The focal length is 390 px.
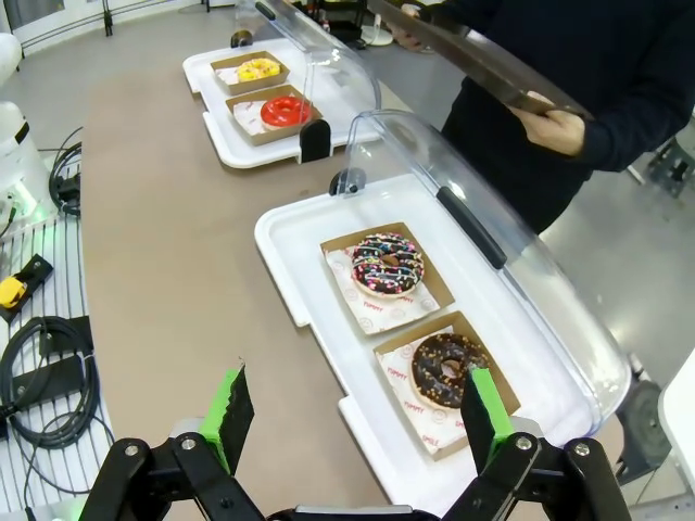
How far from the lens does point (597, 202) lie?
2191mm

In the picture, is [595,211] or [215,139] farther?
[595,211]

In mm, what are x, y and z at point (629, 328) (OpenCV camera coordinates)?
(1466, 309, 1666)

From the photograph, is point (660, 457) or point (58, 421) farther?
point (660, 457)

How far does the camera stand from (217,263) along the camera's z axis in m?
0.512

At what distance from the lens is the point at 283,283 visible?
18.71 inches

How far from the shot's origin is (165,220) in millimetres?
542

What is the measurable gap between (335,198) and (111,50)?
3232 mm

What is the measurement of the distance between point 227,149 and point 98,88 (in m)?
0.490

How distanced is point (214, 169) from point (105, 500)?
61.1cm

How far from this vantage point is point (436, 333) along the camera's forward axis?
47.6cm

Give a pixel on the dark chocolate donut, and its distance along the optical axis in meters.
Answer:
(449,367), 0.435 meters

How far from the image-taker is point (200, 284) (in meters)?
0.491

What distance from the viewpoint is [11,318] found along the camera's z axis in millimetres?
537

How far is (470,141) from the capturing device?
2.450 feet

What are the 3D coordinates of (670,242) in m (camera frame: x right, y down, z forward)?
(2.290, -0.188, 2.115)

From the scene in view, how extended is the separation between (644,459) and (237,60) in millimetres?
1634

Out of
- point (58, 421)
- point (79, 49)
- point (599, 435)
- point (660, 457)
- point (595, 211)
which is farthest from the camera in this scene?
point (79, 49)
